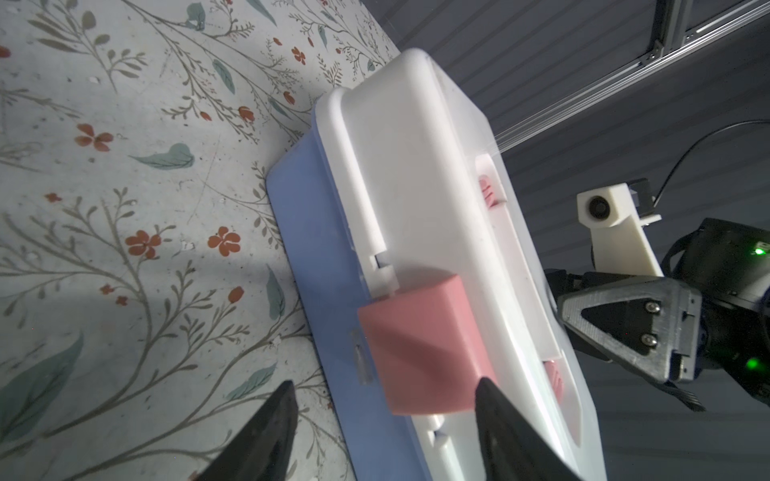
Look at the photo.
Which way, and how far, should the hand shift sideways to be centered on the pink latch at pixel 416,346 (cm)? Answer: Right by 1.4 cm
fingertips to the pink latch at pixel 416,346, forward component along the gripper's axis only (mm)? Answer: 21 mm
